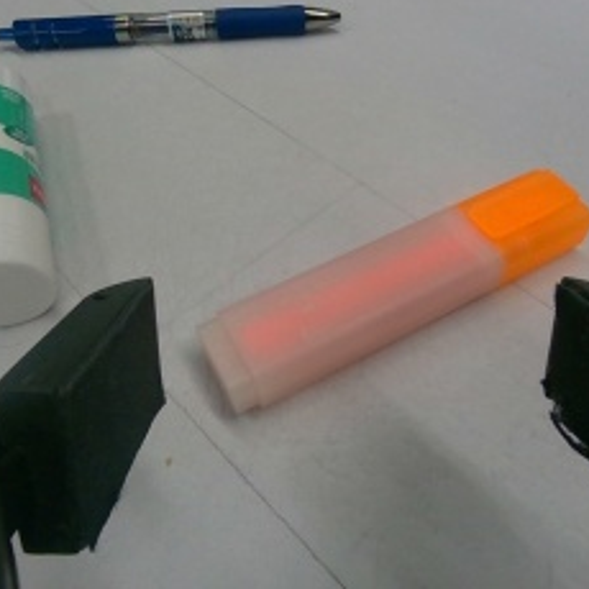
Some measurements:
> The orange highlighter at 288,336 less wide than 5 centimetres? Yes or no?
yes
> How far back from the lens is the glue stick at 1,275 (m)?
It's roughly 0.138 metres from the lens.
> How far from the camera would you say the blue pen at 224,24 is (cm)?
Approximately 23.8 centimetres.
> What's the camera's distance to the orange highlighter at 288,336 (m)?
That's 0.135 metres.
